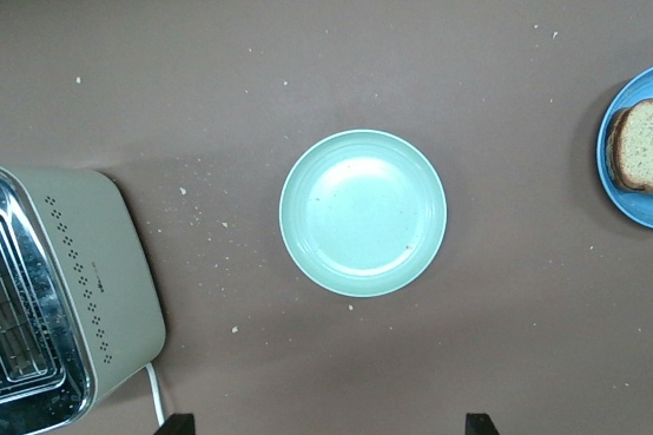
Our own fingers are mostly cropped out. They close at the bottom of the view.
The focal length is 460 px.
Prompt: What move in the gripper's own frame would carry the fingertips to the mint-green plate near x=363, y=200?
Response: 1.3cm to the right / 8.7cm up / 40.2cm forward

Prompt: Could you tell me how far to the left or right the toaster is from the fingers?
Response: 24.5cm to the left

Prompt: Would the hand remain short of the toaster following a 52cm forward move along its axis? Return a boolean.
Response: false

